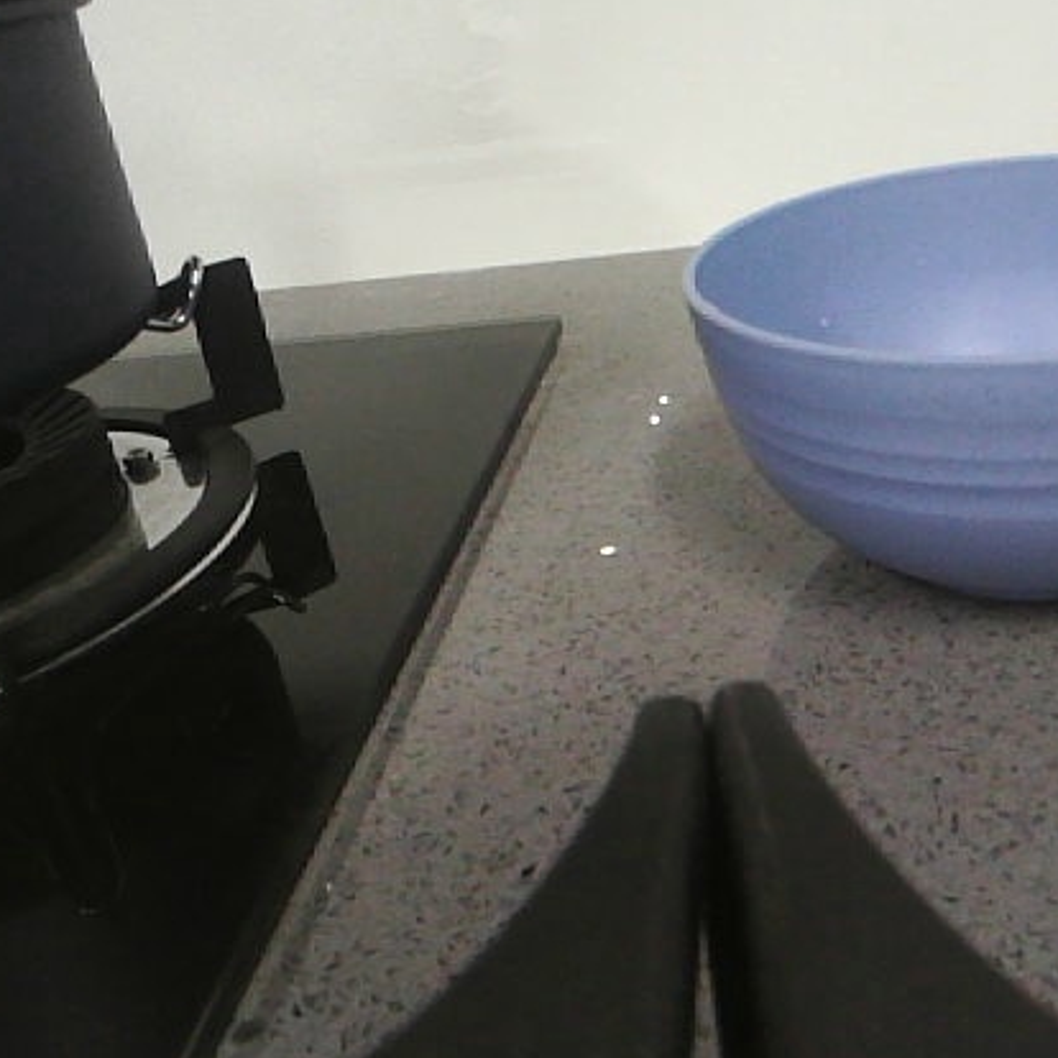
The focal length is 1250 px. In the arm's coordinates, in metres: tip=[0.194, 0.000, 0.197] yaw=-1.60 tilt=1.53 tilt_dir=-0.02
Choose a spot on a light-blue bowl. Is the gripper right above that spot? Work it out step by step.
Light-blue bowl: pixel (1028, 379)
Spot straight below the gripper: below the image
Offset right in the image ≈ 0.055 m
Offset up in the image ≈ 0.105 m
Image right, in the arm's axes = (cos(yaw), sin(yaw)) = (cos(-1.60), sin(-1.60)) = (-0.029, -1.000)
Image up, in the arm's axes = (-sin(yaw), cos(yaw)) = (1.000, -0.029)
Move = offset right · image right + offset up · image up = 0.055 · (-0.029, -1.000) + 0.105 · (1.000, -0.029) = (0.103, -0.058) m
Target = tip + move = (0.194, 0.000) + (0.103, -0.058) = (0.297, -0.058) m
Distance to move = √(0.103² + (-0.058)²) = 0.118 m
Lined up (within 0.02 m)? 0.118 ≥ 0.02, so no
